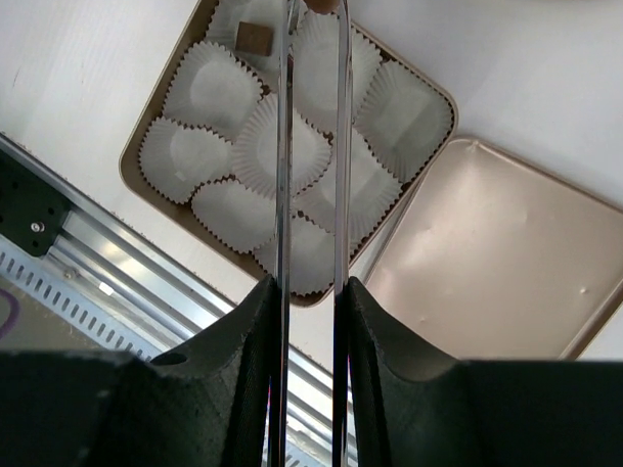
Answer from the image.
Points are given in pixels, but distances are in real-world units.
Tell me how far it is between point 258,89 and point 386,215. Reply in plain English.
roughly 0.131 metres
How far apart, point to point, are point 391,331 and point 558,45? Reply in plain English.
My estimate is 0.282 metres.
From this vantage point, how far off is point 258,89? Reply in plain English.
0.292 metres, roughly.
Am I right that point 215,307 is closer to the camera than point 558,45, or not? Write 1 for yes and 0 for no.
0
